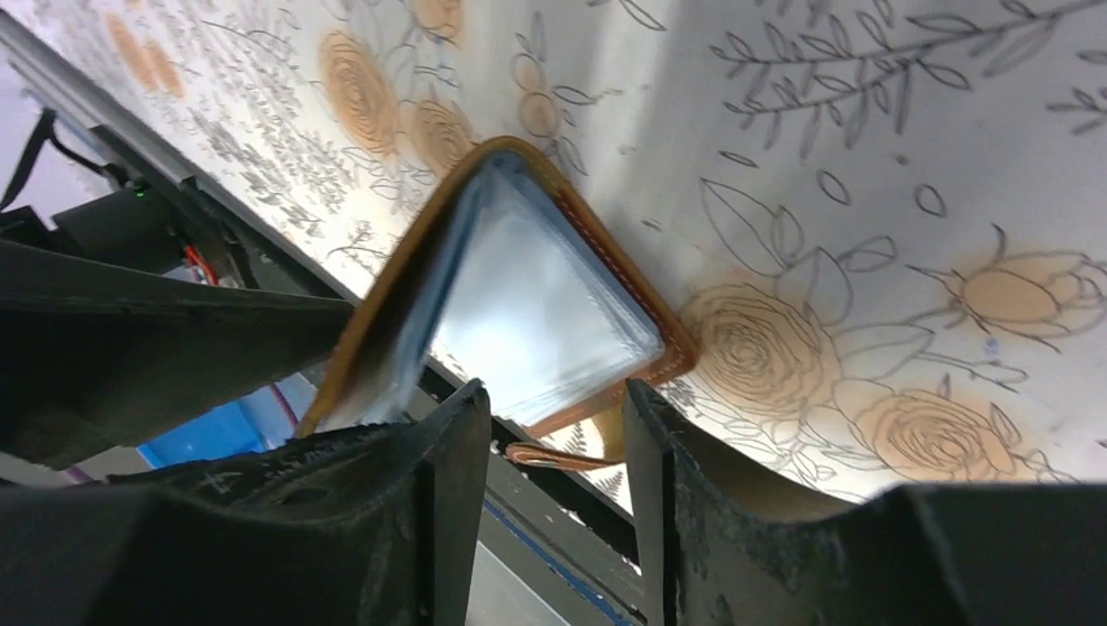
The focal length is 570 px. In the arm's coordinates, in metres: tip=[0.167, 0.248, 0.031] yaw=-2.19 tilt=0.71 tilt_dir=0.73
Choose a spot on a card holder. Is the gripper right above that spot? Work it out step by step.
Card holder: pixel (509, 281)
Spot straight below the gripper: (616, 334)
Gap right in the picture ≈ -0.042 m
Gap up in the picture ≈ -0.002 m
Picture right, in the arm's axes = (cos(yaw), sin(yaw)) = (cos(-2.19), sin(-2.19)) = (-0.580, -0.814)
Picture up, in the arm's axes = (-sin(yaw), cos(yaw)) = (0.814, -0.580)
Move = gap right × picture right + gap up × picture up = -0.042 × (-0.580, -0.814) + (-0.002) × (0.814, -0.580) = (0.023, 0.035) m
Goal = tip + move = (0.167, 0.248) + (0.023, 0.035) = (0.190, 0.283) m
Length of the move = √(0.023² + 0.035²) = 0.042 m
Lined up (within 0.02 m)? 0.042 ≥ 0.02, so no
